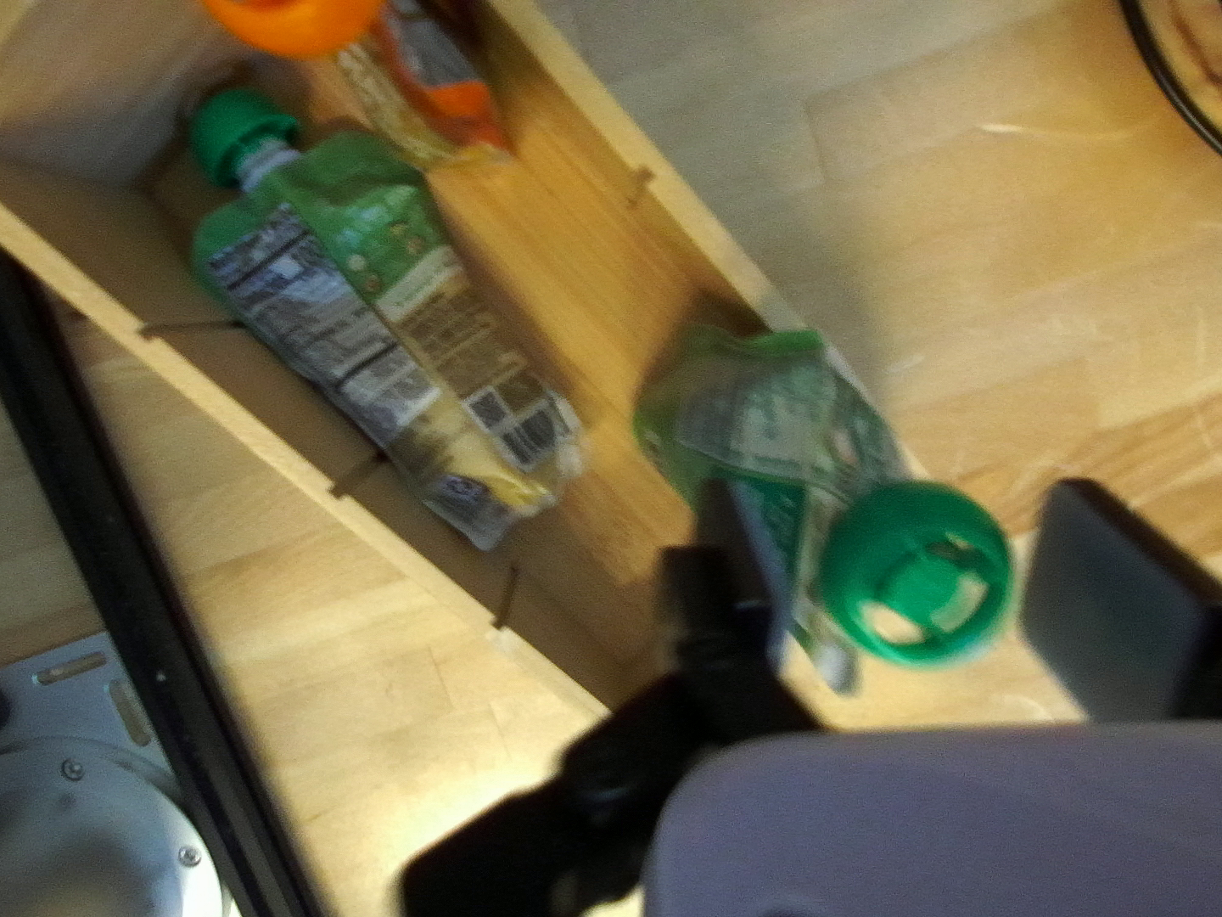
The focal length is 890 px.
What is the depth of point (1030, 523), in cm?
32.0
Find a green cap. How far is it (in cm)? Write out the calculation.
Position in the image: (241, 119)
Edges: (197, 161), (270, 101)
Span in the image = √((270 - 197)² + (161 - 101)²) = 94 px
Actual span ≈ 2.9 cm
Distance from the camera = focal length · actual span / span in the image = 890 · 2.9 / 94 = 27.5 cm
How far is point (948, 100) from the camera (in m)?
0.29
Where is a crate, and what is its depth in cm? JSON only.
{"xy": [37, 119], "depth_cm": 22.4}
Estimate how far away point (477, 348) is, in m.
0.28
